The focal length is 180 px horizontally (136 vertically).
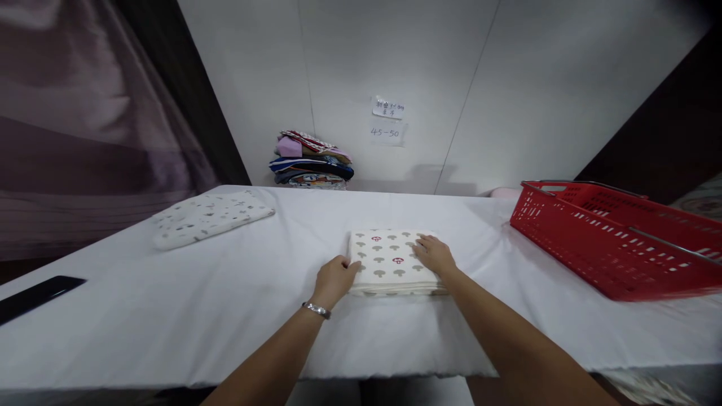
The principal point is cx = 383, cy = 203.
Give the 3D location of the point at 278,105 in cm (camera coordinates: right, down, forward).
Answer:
(-60.2, -75.0, 100.8)

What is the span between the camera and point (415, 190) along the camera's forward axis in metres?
1.594

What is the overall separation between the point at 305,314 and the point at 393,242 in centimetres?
30.5

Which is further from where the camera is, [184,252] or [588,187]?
[588,187]

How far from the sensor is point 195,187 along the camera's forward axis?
1.267 metres

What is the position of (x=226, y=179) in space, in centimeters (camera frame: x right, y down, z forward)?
(-128.2, -25.9, 143.1)

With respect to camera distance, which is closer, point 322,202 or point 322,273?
point 322,273

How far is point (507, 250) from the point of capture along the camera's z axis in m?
0.580

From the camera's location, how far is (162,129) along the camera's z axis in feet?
3.364

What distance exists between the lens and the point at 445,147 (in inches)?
55.26

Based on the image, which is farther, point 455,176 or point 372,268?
point 455,176

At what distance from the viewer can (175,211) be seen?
0.573 meters

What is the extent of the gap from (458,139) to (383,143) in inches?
23.60

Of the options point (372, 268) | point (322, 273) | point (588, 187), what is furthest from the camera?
point (588, 187)

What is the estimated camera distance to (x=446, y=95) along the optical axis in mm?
1147

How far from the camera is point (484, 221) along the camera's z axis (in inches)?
29.56

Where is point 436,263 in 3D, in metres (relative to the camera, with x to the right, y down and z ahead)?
(0.135, 0.198, 0.439)

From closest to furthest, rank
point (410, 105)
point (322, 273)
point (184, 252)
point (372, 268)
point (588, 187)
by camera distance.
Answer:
point (322, 273), point (372, 268), point (184, 252), point (588, 187), point (410, 105)

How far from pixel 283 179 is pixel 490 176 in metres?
1.679

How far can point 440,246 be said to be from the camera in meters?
0.473

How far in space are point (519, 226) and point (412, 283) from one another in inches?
22.21

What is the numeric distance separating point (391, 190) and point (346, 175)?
0.565m

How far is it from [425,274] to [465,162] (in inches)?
55.42
